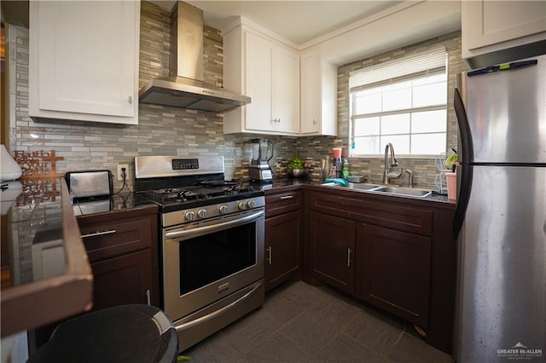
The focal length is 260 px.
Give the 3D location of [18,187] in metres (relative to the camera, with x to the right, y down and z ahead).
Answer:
(-1.17, 0.03, 1.18)

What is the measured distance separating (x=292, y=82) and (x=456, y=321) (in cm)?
237

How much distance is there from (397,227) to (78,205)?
202cm

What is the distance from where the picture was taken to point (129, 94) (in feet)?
5.54

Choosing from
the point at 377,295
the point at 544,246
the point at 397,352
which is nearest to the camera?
the point at 544,246

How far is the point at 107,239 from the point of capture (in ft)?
4.32

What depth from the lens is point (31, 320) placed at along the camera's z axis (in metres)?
0.30

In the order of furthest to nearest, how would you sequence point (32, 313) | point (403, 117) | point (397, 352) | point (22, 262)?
point (403, 117), point (397, 352), point (22, 262), point (32, 313)

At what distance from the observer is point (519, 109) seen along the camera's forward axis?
1210 millimetres

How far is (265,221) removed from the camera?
2072 millimetres

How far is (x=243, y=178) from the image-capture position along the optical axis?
2.67 m

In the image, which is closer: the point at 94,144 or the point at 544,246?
the point at 544,246

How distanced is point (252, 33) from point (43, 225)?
7.49 ft

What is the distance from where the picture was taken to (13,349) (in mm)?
993

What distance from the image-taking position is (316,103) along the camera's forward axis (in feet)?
8.64

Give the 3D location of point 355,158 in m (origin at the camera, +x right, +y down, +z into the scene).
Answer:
(0.86, -0.24, 2.67)

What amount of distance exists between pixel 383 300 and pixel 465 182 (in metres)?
1.03

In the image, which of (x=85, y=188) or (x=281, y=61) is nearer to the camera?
(x=85, y=188)

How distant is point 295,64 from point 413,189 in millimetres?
1709

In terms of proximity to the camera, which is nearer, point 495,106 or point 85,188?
point 495,106

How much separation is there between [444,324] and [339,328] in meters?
0.65

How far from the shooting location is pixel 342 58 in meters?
2.54

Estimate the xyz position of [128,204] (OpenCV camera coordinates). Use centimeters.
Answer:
(-85, 13, 151)
